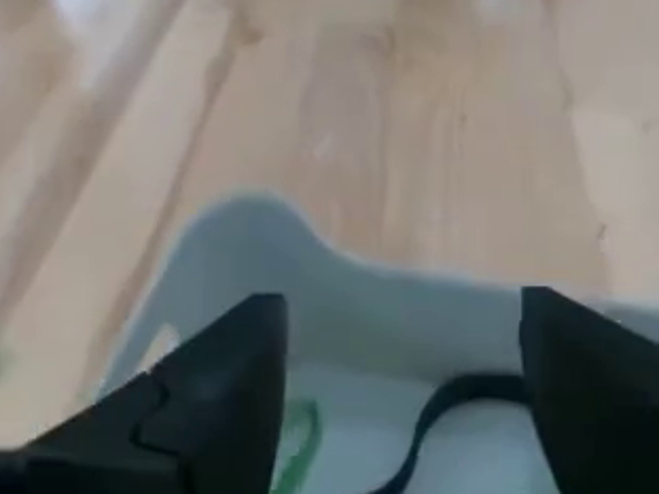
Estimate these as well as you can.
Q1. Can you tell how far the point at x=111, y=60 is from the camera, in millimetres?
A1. 385

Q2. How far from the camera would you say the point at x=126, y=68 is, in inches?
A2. 15.0

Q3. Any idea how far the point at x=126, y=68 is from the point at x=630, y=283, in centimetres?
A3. 28.2

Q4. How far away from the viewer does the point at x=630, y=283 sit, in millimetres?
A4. 273

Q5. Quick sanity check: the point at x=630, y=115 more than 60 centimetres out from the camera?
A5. Nope.

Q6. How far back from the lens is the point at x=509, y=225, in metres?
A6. 0.295

